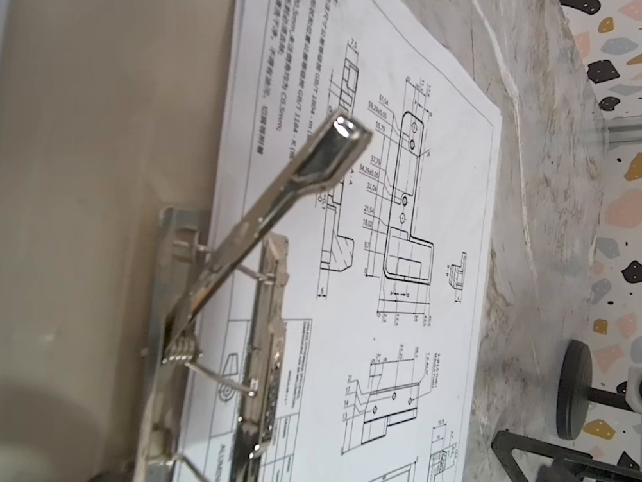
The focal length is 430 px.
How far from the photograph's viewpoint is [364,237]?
17.5cm

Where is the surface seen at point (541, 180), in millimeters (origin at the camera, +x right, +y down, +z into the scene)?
(194, -49, 372)

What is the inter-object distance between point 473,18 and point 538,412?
13.92 inches

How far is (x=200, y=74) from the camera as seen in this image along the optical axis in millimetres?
114

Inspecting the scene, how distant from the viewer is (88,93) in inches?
3.70

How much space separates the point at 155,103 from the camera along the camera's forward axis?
0.345 ft

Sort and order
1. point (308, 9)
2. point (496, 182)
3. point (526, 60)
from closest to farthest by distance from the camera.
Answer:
point (308, 9) → point (496, 182) → point (526, 60)

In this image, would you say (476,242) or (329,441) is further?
(476,242)

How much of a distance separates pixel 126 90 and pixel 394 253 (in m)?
0.13

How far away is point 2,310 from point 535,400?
17.54 inches

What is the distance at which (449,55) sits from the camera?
22.3 centimetres

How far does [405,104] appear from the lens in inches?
7.54

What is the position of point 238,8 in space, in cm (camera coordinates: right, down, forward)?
(-2.3, -6.0, 12.1)

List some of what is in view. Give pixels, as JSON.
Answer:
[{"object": "metal clip", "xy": [238, 381]}]

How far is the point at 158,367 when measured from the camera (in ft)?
0.34

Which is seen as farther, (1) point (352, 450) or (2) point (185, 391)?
(1) point (352, 450)

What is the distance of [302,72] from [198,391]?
9.6 centimetres

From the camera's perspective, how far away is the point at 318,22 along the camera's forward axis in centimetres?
14.6
